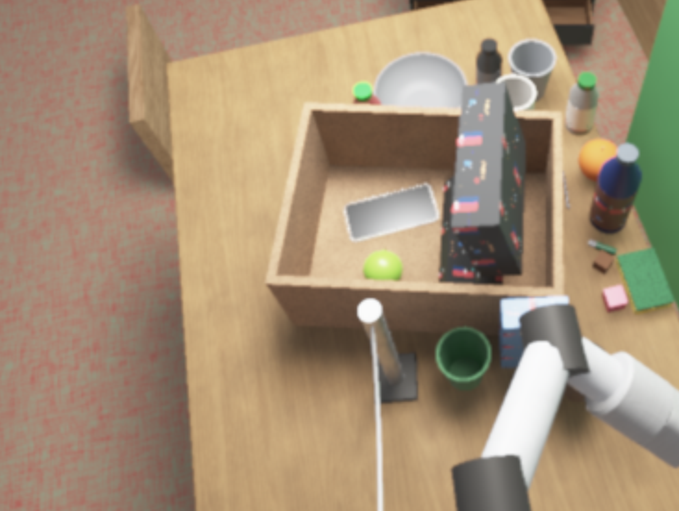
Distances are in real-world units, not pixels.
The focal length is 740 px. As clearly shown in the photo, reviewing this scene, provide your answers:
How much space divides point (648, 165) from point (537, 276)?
963 millimetres

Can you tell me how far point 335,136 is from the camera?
1209 mm

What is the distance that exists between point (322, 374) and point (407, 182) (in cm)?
34.6

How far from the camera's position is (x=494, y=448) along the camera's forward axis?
61.7 cm

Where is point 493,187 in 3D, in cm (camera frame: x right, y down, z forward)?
(19.4, -8.4, 92.2)

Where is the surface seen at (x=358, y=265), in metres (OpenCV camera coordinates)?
(0.030, 0.016, 1.210)

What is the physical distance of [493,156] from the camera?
94.2cm

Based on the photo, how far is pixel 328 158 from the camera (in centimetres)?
127.8

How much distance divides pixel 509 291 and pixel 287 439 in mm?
391

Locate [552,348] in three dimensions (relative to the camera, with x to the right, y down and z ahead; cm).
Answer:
(19.7, 8.9, 68.0)

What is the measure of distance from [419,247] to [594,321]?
303 millimetres

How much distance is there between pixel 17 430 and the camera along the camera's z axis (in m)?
2.182

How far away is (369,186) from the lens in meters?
1.267

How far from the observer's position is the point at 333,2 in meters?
2.652

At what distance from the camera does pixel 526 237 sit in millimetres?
1176

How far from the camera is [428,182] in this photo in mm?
1250
